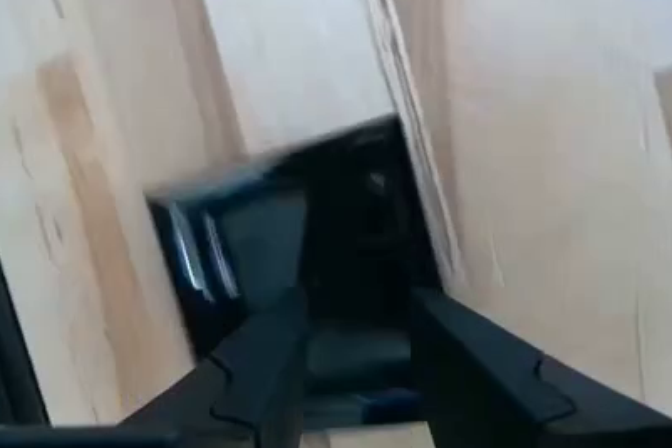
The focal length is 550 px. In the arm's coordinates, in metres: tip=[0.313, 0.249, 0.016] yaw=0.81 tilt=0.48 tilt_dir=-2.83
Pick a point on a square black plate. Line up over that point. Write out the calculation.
Square black plate: at (320, 239)
Spot straight below the gripper: (393, 283)
Error right in the picture ≈ -0.018 m
Error up in the picture ≈ 0.009 m
Picture right, in the arm's axes = (cos(yaw), sin(yaw)) = (cos(0.81), sin(0.81)) = (0.689, 0.724)
Picture up, in the arm's axes = (-sin(yaw), cos(yaw)) = (-0.724, 0.689)
Move = error right × picture right + error up × picture up = -0.018 × (0.689, 0.724) + 0.009 × (-0.724, 0.689) = (-0.019, -0.007) m
New position = tip + move = (0.313, 0.249) + (-0.019, -0.007) = (0.294, 0.242) m
Distance to move = √((-0.019)² + (-0.007)²) = 0.02025 m
Lined up already (within 0.02 m)? 0.02025 ≥ 0.02, so no
